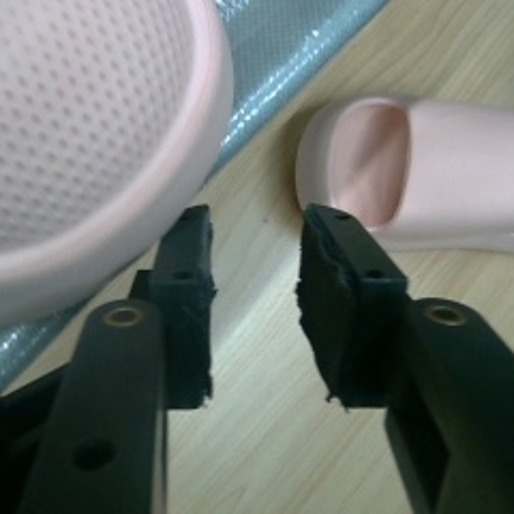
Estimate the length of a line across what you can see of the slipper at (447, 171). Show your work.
Actual span ≈ 9.6 cm
Edges: (446, 248), (449, 102)
Span in the image = √((449 - 446)² + (248 - 102)²) = 146 px
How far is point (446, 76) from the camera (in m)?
0.354
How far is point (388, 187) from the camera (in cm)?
29.3
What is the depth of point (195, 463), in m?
0.285
